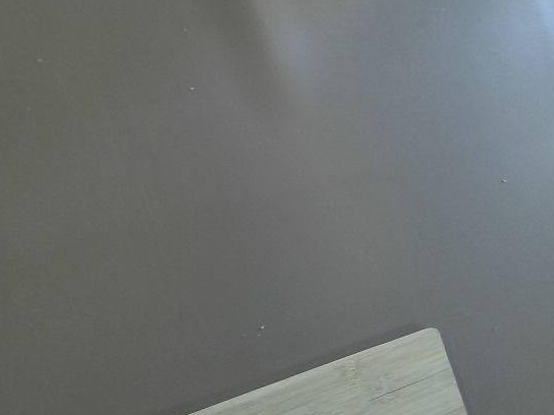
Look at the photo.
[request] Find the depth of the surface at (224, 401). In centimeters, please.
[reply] 35.6
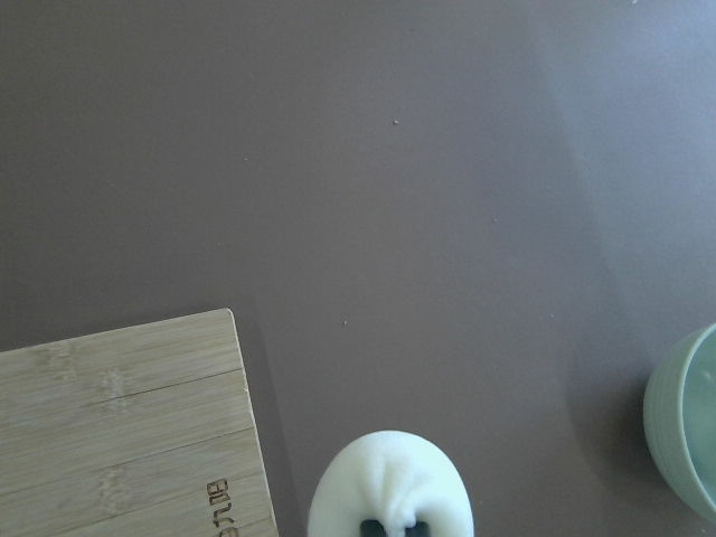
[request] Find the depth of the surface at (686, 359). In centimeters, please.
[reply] 31.1
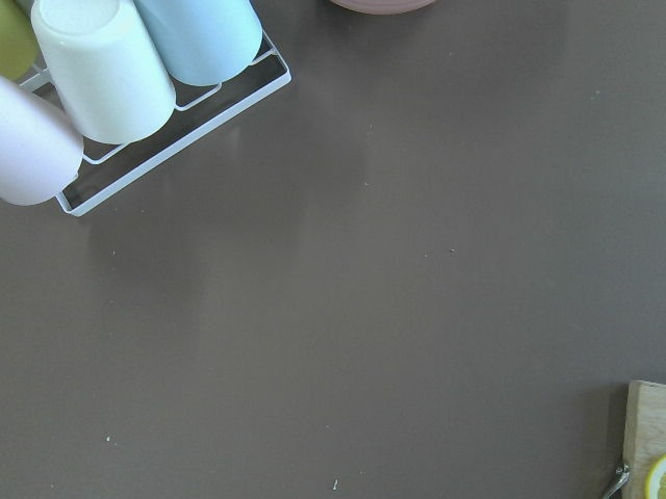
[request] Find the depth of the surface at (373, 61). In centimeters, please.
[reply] 42.8
